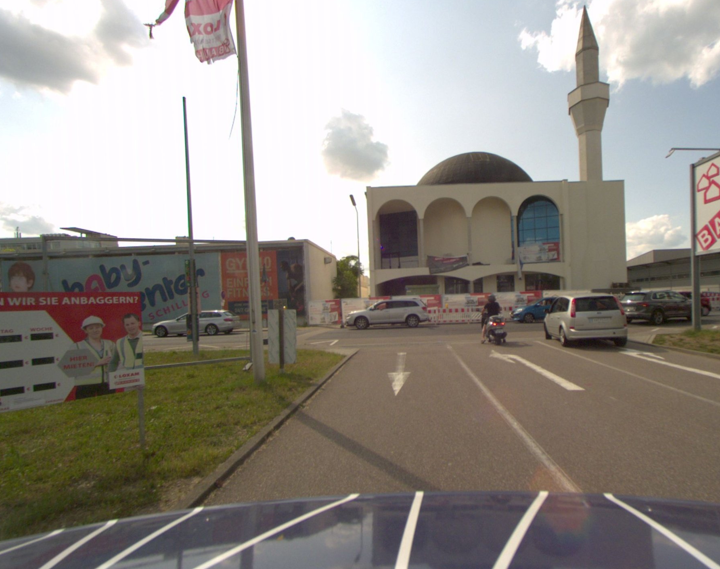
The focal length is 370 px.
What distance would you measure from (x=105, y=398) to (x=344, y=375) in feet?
17.0

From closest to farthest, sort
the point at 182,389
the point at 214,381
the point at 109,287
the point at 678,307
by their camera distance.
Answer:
the point at 182,389, the point at 214,381, the point at 678,307, the point at 109,287

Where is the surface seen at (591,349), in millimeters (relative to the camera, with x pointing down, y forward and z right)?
(1923, 9918, 7008)

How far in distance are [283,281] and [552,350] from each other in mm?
27129

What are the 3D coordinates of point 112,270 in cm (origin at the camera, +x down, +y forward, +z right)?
(-102, 3667, -2110)

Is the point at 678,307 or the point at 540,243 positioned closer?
the point at 678,307

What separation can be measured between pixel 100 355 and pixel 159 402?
2948 mm

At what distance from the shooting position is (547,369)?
7.61 metres

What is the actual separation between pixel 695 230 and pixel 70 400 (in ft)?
49.1

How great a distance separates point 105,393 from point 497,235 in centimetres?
3344

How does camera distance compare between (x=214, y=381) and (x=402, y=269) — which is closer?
(x=214, y=381)

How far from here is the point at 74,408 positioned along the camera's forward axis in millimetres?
3819

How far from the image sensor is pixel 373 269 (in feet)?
107

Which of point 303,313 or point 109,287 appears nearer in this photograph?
point 303,313

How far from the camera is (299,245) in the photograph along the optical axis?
111 ft

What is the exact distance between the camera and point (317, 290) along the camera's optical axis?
35423 mm

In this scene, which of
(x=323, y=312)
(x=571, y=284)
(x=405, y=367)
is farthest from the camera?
(x=571, y=284)

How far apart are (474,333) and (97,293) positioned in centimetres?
3456

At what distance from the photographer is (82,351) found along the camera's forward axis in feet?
12.8

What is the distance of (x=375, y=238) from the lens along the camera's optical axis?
33.3 m

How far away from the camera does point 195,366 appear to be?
1071 cm

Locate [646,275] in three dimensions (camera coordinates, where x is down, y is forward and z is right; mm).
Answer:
(-1299, 39975, 35300)

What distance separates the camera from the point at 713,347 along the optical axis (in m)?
8.38
